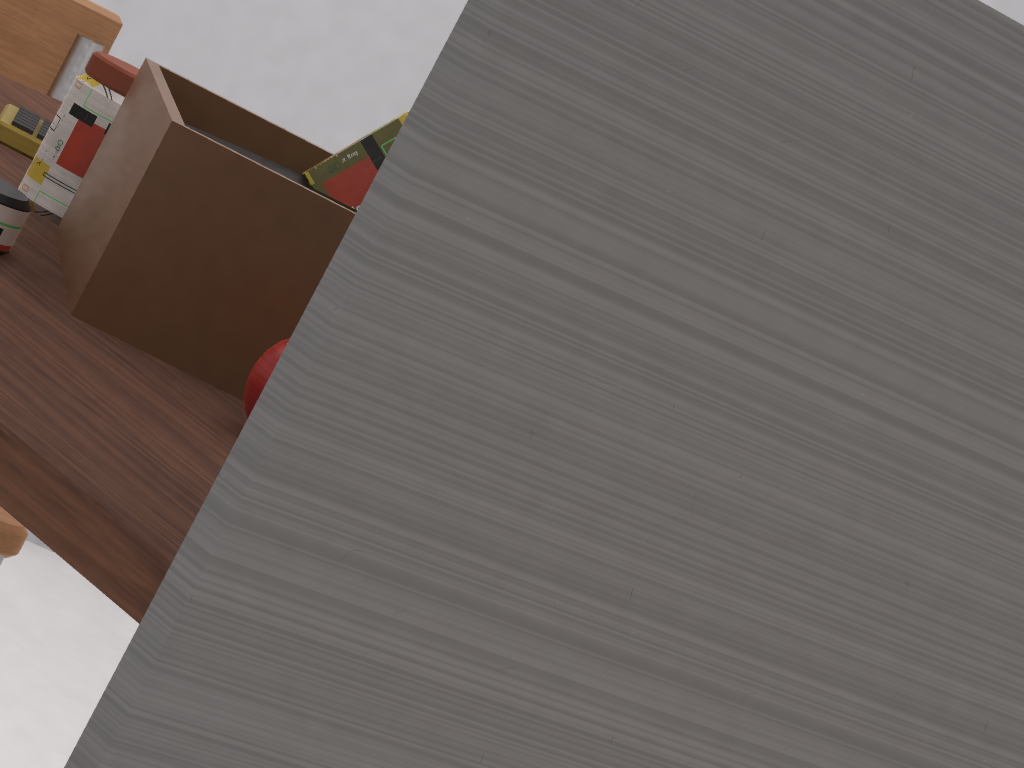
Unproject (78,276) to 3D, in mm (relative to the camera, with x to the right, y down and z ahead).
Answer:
(-241, -60, 2436)

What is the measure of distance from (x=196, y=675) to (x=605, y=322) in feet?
0.78

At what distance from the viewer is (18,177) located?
2828 mm

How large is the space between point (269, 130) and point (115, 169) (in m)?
0.17

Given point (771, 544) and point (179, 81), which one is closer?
point (771, 544)

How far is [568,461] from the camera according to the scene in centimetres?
192.7

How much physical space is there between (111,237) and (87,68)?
0.35m

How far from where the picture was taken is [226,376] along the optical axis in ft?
7.87

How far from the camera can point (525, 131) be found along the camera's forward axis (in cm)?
183.5

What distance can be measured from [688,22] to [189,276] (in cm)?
58.6

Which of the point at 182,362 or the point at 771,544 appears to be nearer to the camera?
the point at 771,544

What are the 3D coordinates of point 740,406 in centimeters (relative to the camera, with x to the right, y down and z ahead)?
(10.3, 1.0, 197.5)

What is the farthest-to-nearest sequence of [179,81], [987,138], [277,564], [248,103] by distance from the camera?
[248,103] > [179,81] > [987,138] > [277,564]

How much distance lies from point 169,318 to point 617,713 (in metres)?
0.48

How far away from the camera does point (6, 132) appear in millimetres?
2947

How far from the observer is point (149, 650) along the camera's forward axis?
1838 mm

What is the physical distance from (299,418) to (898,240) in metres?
0.32

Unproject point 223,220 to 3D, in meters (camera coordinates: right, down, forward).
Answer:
(-0.157, -0.089, 2.382)

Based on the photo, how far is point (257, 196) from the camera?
238.2 cm

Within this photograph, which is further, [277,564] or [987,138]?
[987,138]

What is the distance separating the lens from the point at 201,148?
237.3cm

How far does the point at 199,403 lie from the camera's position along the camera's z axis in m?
2.32

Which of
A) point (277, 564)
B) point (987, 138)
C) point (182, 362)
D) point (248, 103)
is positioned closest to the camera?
point (277, 564)
